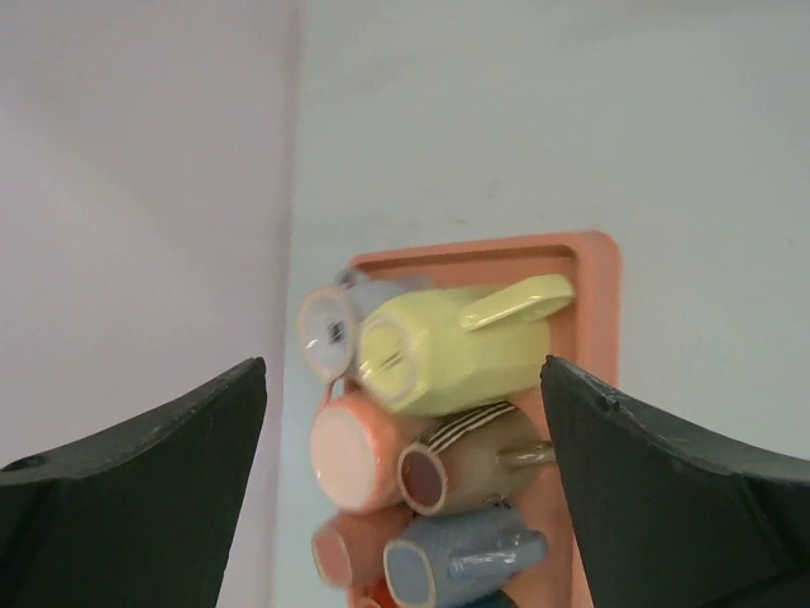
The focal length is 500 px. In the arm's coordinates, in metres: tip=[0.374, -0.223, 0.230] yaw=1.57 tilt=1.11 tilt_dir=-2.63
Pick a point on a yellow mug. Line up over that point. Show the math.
Yellow mug: pixel (451, 350)
Where the gripper would land: (653, 339)
Error right in the image: about -0.069 m
Error up in the image: about -0.003 m
Image right, in the arm's axes = (cos(yaw), sin(yaw)) = (cos(1.57), sin(1.57)) = (0.001, 1.000)
Image up, in the arm's axes = (-sin(yaw), cos(yaw)) = (-1.000, 0.001)
Move = error right * image right + error up * image up = -0.069 * (0.001, 1.000) + (-0.003) * (-1.000, 0.001) = (0.003, -0.069) m
Target = tip + move = (0.374, -0.223) + (0.003, -0.069) = (0.377, -0.292) m
Distance to move = sqrt(0.003^2 + (-0.069)^2) = 0.069 m
Lined up before the move (within 0.02 m)? 0.069 >= 0.02, so no
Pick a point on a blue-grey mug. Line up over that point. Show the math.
Blue-grey mug: pixel (462, 557)
Where the gripper would land: (653, 339)
Error right in the image: about -0.084 m
Error up in the image: about -0.131 m
Image right, in the arm's axes = (cos(yaw), sin(yaw)) = (cos(1.57), sin(1.57)) = (0.001, 1.000)
Image up, in the arm's axes = (-sin(yaw), cos(yaw)) = (-1.000, 0.001)
Move = error right * image right + error up * image up = -0.084 * (0.001, 1.000) + (-0.131) * (-1.000, 0.001) = (0.131, -0.084) m
Target = tip + move = (0.374, -0.223) + (0.131, -0.084) = (0.505, -0.307) m
Distance to move = sqrt(0.131^2 + (-0.084)^2) = 0.156 m
Lined up before the move (within 0.02 m)? 0.156 >= 0.02, so no
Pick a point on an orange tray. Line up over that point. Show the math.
Orange tray: pixel (595, 272)
Where the gripper would land: (653, 339)
Error right in the image: about -0.022 m
Error up in the image: about 0.040 m
Image right, in the arm's axes = (cos(yaw), sin(yaw)) = (cos(1.57), sin(1.57)) = (0.001, 1.000)
Image up, in the arm's axes = (-sin(yaw), cos(yaw)) = (-1.000, 0.001)
Move = error right * image right + error up * image up = -0.022 * (0.001, 1.000) + 0.040 * (-1.000, 0.001) = (-0.040, -0.022) m
Target = tip + move = (0.374, -0.223) + (-0.040, -0.022) = (0.334, -0.245) m
Distance to move = sqrt((-0.040)^2 + (-0.022)^2) = 0.046 m
Lined up before the move (within 0.02 m)? 0.046 >= 0.02, so no
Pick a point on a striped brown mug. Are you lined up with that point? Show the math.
Striped brown mug: pixel (475, 464)
Where the gripper would land: (653, 339)
Error right in the image: about -0.074 m
Error up in the image: about -0.073 m
Image right, in the arm's axes = (cos(yaw), sin(yaw)) = (cos(1.57), sin(1.57)) = (0.001, 1.000)
Image up, in the arm's axes = (-sin(yaw), cos(yaw)) = (-1.000, 0.001)
Move = error right * image right + error up * image up = -0.074 * (0.001, 1.000) + (-0.073) * (-1.000, 0.001) = (0.073, -0.074) m
Target = tip + move = (0.374, -0.223) + (0.073, -0.074) = (0.447, -0.297) m
Distance to move = sqrt(0.073^2 + (-0.074)^2) = 0.104 m
Lined up (within 0.02 m)? 0.104 >= 0.02, so no
